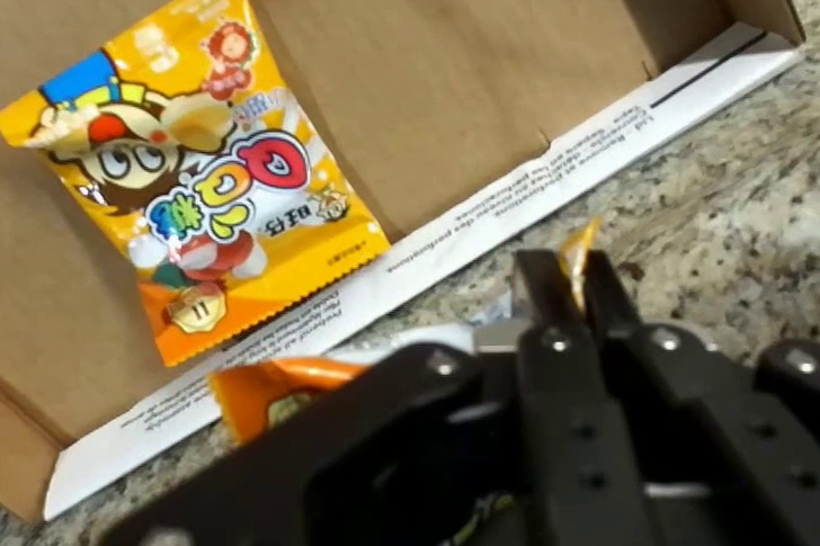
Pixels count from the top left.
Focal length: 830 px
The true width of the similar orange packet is 8.1 centimetres.
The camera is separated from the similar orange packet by 28.8 centimetres.
